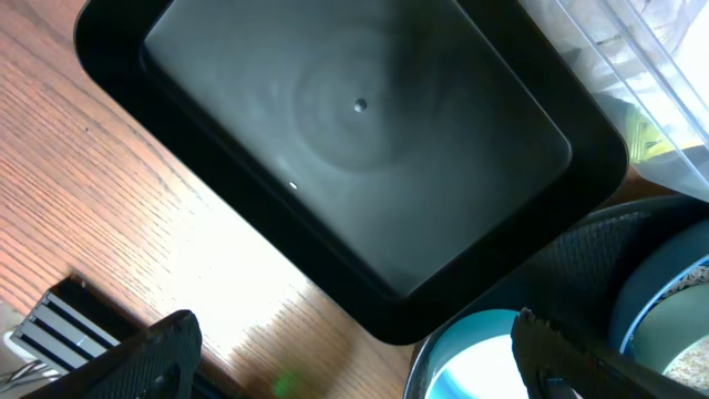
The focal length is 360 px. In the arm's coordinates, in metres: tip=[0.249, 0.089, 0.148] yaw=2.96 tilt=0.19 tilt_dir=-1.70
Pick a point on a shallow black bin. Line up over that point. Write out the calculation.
Shallow black bin: at (390, 125)
Going straight down, the gripper lands at: (358, 187)
Error right in the picture ≈ 0.020 m
Error up in the picture ≈ 0.042 m
Picture right, in the arm's axes = (cos(yaw), sin(yaw)) = (cos(2.96), sin(2.96)) = (-0.984, 0.181)
Picture up, in the arm's axes = (-sin(yaw), cos(yaw)) = (-0.181, -0.984)
Move = error right × picture right + error up × picture up = 0.020 × (-0.984, 0.181) + 0.042 × (-0.181, -0.984) = (-0.027, -0.038) m
New position = tip + move = (0.249, 0.089) + (-0.027, -0.038) = (0.222, 0.051) m
Length of the move = √((-0.027)² + (-0.038)²) = 0.047 m
Lined up already (within 0.02 m)? 0.047 ≥ 0.02, so no
